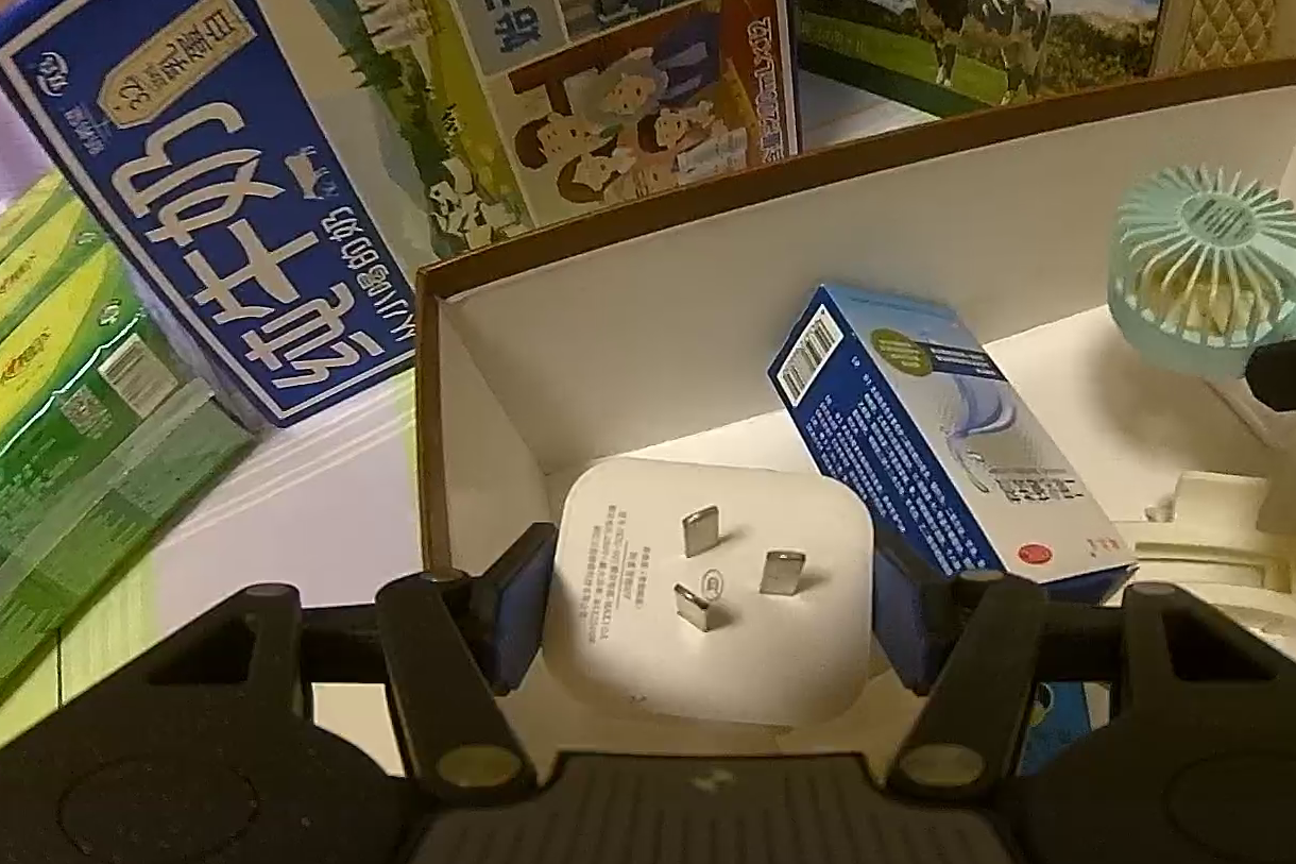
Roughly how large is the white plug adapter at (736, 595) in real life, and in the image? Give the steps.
Physical span ~ 5.5 cm
Edges: (554, 579), (870, 608)
Span in the image = sqrt((870 - 554)**2 + (608 - 579)**2) = 317 px
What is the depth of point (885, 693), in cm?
21.9
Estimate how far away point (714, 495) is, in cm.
14.1
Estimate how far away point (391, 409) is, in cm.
32.9
